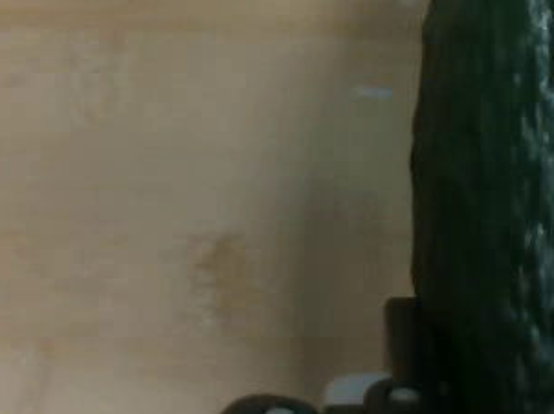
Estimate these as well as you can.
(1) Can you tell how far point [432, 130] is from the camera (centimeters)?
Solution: 16.6 centimetres
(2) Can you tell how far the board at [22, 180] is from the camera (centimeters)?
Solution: 25.4 centimetres
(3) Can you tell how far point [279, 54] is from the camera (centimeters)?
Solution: 26.3 centimetres
